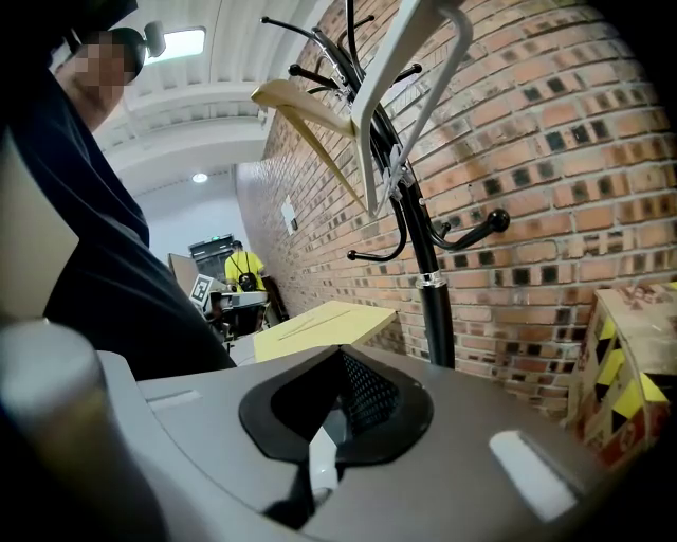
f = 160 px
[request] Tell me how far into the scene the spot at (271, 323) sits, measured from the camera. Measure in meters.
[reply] 2.914 meters
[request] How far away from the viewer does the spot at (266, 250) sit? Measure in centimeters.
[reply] 293.6 centimeters
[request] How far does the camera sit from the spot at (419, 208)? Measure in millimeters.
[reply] 213 millimeters
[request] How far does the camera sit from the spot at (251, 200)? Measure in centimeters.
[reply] 291.7 centimeters
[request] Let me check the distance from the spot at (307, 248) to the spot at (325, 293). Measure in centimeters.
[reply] 40.1 centimeters
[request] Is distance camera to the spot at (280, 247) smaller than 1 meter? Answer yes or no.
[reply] no
